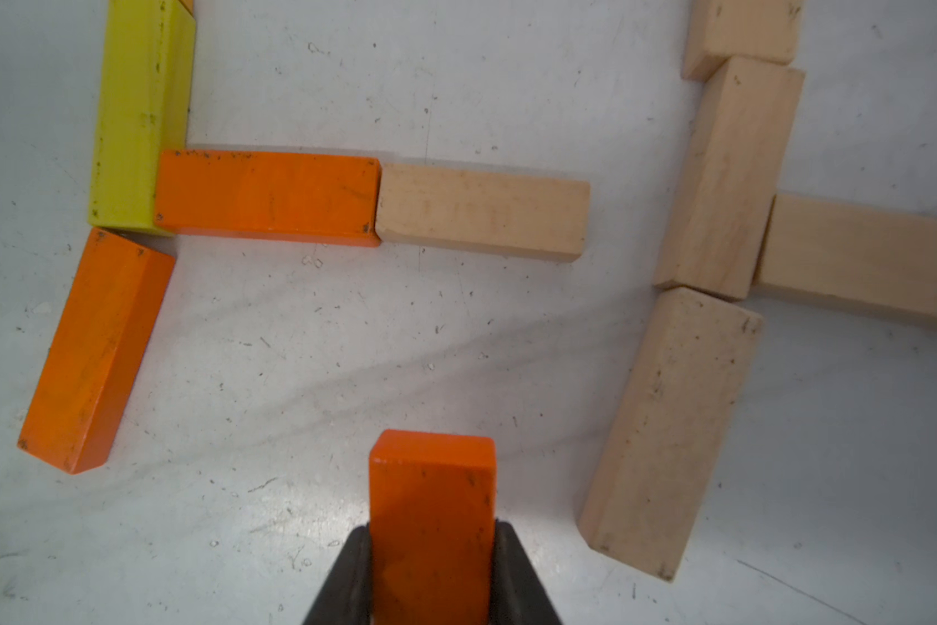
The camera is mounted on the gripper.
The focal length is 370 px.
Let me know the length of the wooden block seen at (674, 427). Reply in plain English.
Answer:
Roughly 8.8 cm.
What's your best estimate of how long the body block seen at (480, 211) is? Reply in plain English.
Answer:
It measures roughly 7.6 cm.
